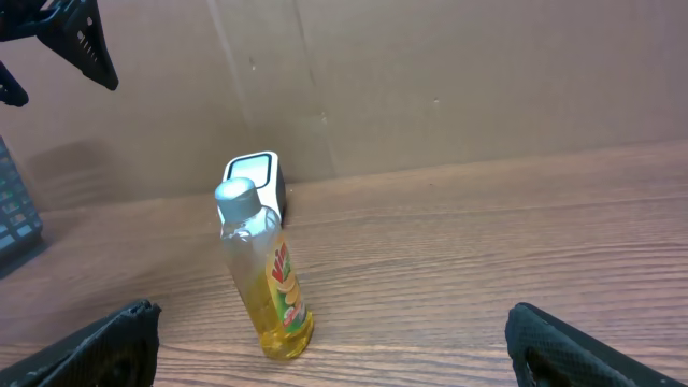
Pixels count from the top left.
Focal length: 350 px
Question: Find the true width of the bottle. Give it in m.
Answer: 0.05 m

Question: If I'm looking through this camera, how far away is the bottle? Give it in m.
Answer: 0.27 m

